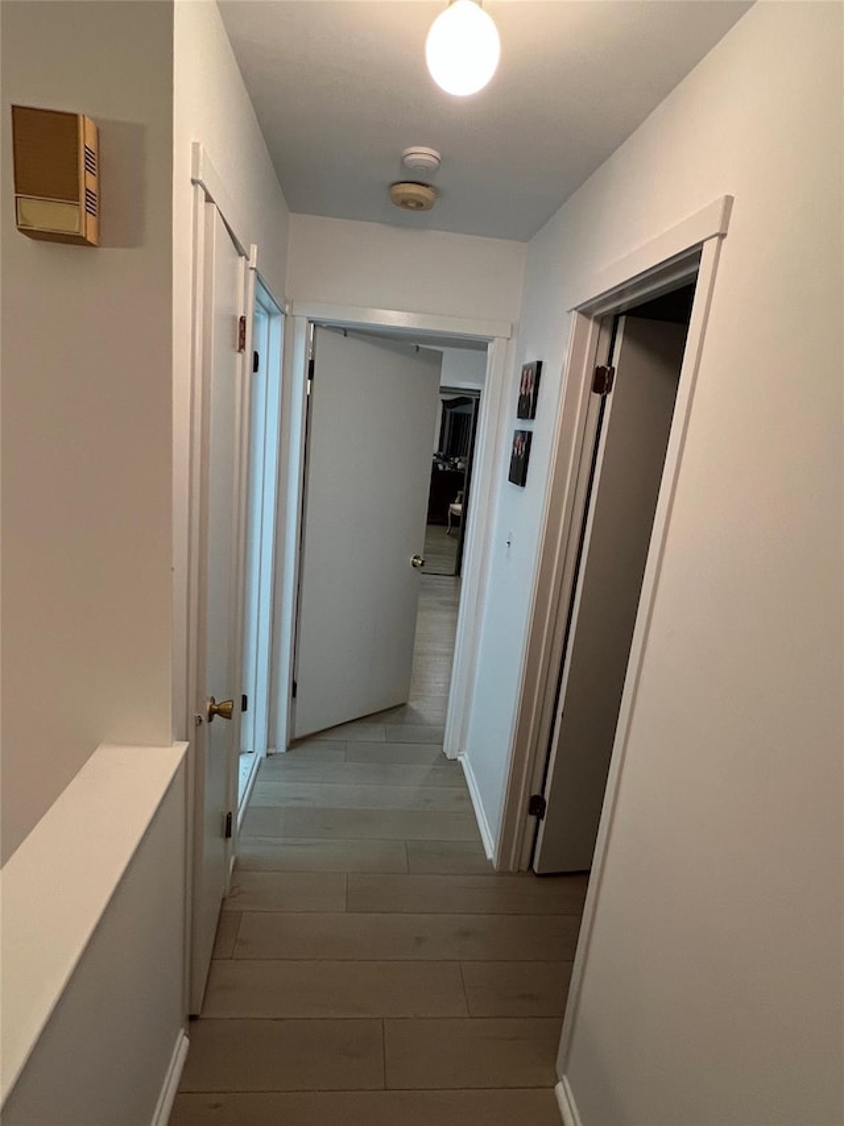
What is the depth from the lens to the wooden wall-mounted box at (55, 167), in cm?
95.3
